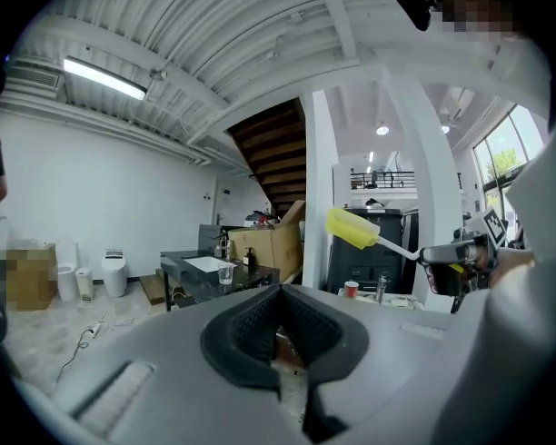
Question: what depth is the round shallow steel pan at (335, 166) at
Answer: I can't see the round shallow steel pan here.

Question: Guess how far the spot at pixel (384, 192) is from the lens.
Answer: It's about 423 cm away.

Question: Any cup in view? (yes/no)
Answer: Yes.

